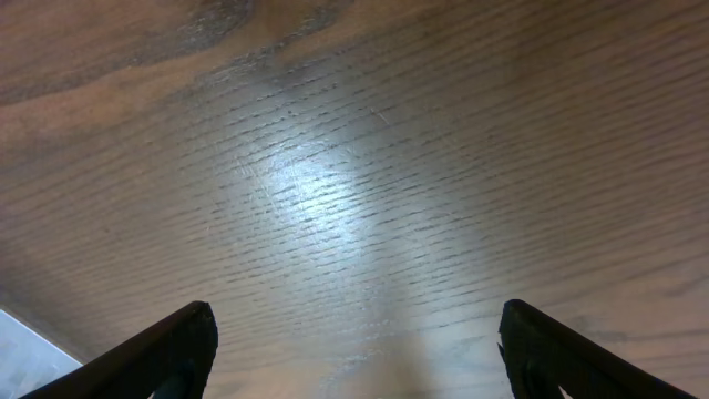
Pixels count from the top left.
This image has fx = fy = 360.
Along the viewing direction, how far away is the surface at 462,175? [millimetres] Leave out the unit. 151
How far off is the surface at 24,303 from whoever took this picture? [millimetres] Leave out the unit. 200
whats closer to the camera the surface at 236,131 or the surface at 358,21 surface at 358,21
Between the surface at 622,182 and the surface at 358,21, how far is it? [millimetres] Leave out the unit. 129
